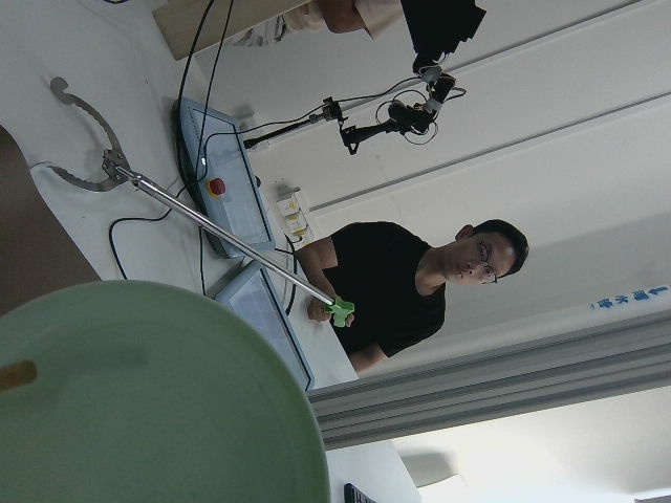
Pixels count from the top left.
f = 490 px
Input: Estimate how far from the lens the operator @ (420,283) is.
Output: Looks like 63.1 inches.
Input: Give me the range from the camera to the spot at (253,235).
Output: 38.1 inches from the camera.
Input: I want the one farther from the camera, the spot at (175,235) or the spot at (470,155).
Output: The spot at (470,155) is further away.
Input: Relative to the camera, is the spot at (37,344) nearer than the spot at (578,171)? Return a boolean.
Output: true
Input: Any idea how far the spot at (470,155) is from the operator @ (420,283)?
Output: Looks like 41.5 inches.
